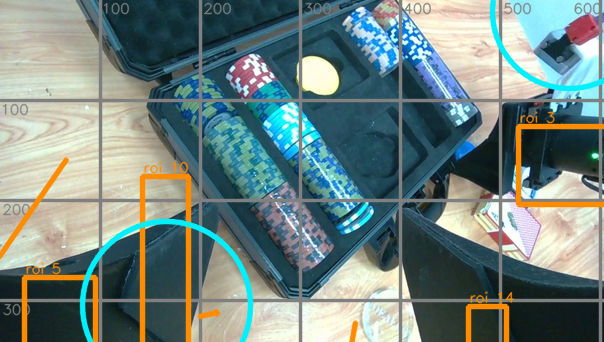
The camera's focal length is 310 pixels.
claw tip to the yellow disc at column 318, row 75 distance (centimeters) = 21.2
